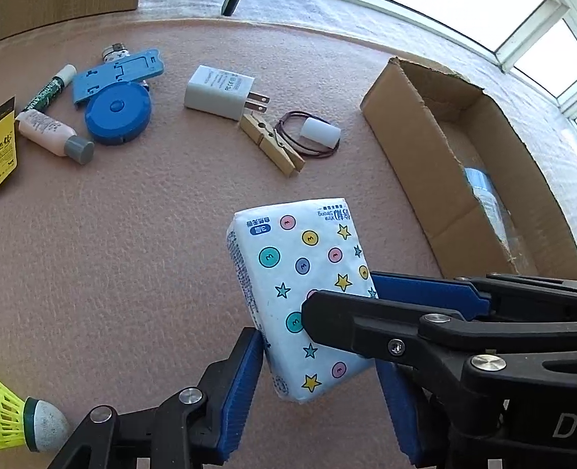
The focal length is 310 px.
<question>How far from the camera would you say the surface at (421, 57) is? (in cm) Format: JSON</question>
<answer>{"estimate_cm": 41.9}</answer>
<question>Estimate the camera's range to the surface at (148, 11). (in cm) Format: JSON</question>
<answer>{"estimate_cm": 27.8}</answer>
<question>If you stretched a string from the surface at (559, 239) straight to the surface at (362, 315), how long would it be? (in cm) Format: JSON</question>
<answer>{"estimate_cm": 30.7}</answer>
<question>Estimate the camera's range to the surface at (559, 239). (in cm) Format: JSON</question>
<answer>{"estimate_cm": 24.3}</answer>
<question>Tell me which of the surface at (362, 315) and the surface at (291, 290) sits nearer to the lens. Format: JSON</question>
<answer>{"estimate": "surface at (362, 315)"}</answer>
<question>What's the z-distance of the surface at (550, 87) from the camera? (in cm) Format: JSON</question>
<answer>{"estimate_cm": 90.6}</answer>
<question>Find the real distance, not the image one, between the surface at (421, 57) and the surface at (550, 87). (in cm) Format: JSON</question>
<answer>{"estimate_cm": 110.7}</answer>
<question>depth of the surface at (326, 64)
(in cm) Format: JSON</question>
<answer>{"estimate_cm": 31.0}</answer>
